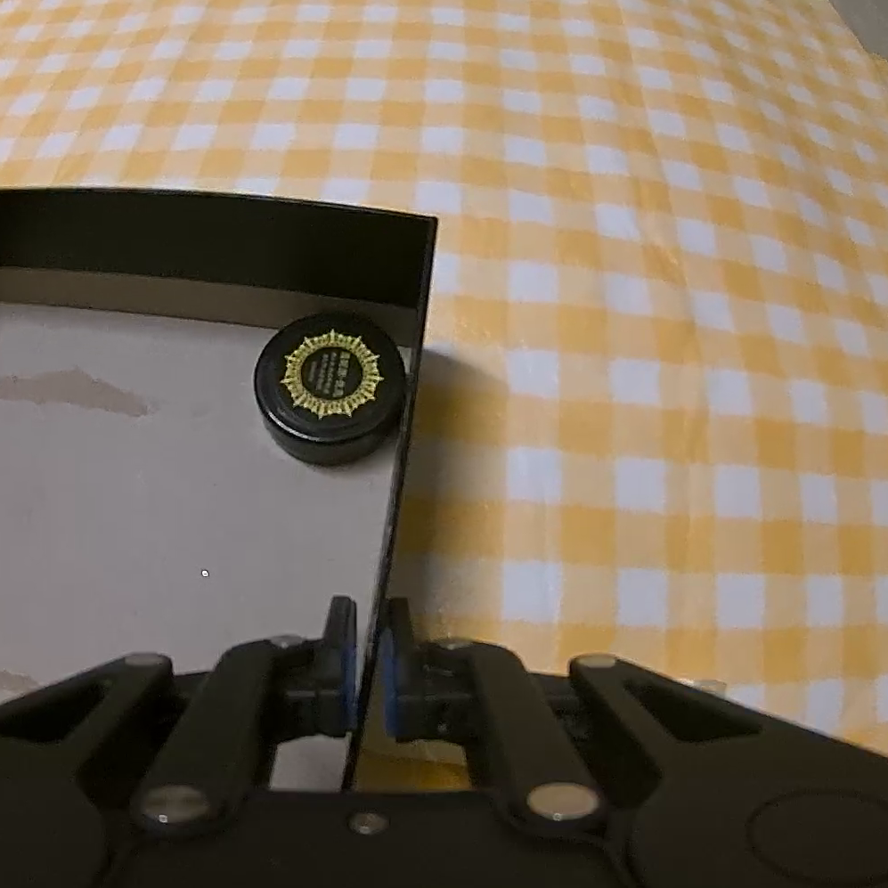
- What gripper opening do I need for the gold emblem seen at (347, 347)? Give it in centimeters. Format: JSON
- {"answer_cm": 3.1}
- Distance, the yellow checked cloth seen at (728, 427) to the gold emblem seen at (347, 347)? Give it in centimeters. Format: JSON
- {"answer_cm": 14.6}
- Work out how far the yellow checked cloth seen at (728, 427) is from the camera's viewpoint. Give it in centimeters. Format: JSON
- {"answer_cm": 22.8}
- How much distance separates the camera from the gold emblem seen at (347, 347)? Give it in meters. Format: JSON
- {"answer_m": 0.220}
